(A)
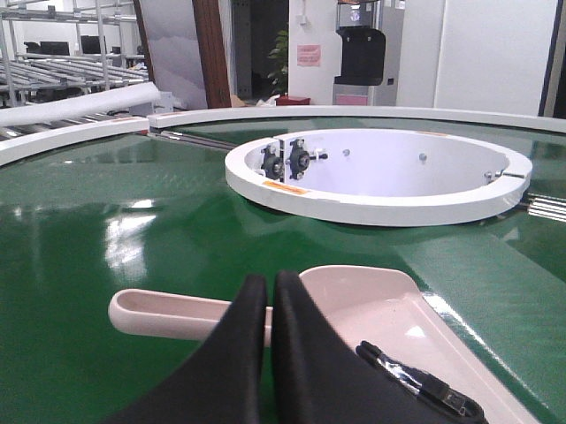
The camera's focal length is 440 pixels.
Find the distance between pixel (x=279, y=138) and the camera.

~106.4cm

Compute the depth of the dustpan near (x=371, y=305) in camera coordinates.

~43.0cm

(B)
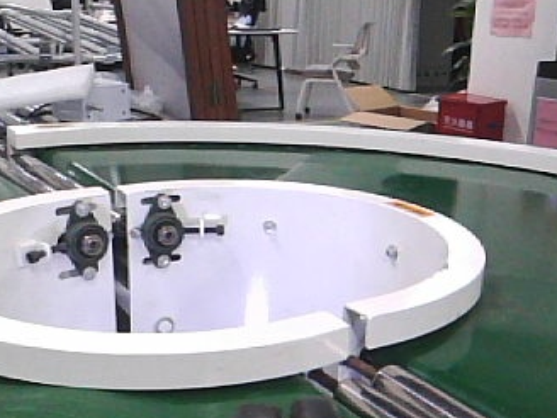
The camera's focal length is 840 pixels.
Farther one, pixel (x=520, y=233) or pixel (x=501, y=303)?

Pixel (x=520, y=233)

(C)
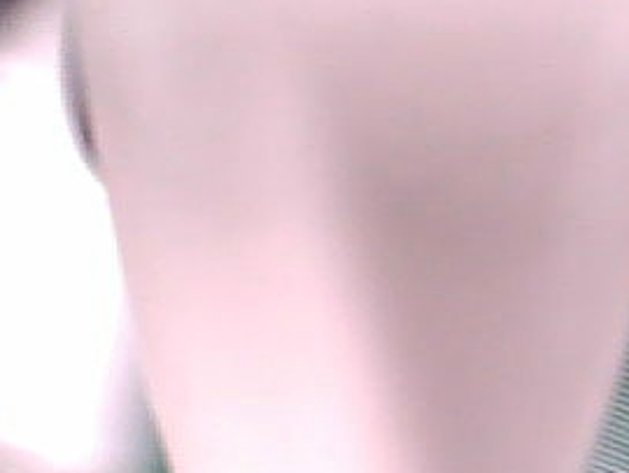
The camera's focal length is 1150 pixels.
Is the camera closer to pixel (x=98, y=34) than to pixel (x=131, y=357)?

Yes

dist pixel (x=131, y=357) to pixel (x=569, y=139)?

~13.1cm

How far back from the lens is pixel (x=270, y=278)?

~8.2cm

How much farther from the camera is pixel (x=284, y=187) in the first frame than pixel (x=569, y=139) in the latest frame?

59.9cm

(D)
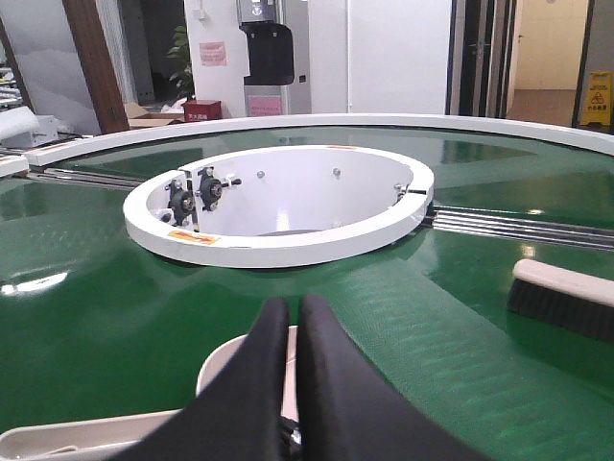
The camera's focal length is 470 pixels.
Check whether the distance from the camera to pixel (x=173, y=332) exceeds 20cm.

Yes

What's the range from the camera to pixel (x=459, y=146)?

~133.4cm

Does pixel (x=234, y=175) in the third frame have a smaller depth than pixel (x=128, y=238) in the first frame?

Yes

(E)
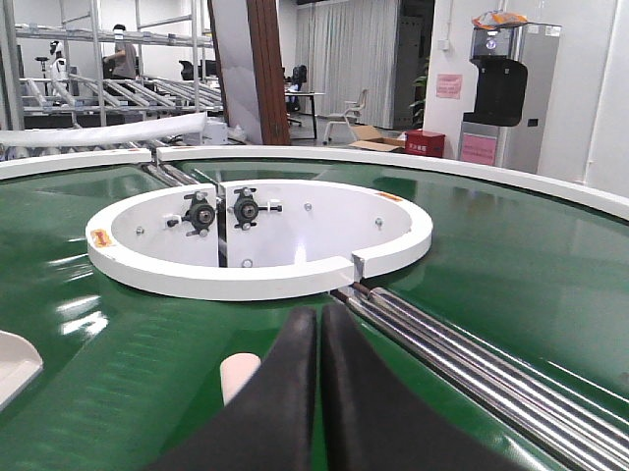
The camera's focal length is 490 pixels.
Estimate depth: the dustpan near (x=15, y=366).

~51.1cm

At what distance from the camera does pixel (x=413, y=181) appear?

~146.6cm

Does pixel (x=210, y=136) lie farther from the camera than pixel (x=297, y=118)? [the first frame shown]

No

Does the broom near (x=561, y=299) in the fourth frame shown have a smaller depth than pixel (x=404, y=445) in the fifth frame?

No

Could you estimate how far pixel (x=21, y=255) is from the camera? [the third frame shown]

~15.6cm

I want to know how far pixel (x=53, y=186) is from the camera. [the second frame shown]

~133.5cm

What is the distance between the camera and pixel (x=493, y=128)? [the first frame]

~144.3cm

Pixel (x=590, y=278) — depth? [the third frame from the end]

~8.5cm

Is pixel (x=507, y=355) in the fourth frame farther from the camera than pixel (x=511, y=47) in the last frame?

No

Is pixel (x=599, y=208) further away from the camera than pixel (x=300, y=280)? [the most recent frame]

Yes

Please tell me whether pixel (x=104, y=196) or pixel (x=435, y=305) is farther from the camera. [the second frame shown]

Pixel (x=104, y=196)

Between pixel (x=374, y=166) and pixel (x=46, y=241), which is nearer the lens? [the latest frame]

Pixel (x=46, y=241)

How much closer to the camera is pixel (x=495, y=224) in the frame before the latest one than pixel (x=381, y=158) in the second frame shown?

84.3cm

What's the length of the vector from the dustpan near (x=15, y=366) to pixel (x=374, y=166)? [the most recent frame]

~130.1cm

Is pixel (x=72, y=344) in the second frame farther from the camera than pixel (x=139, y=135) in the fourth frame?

No

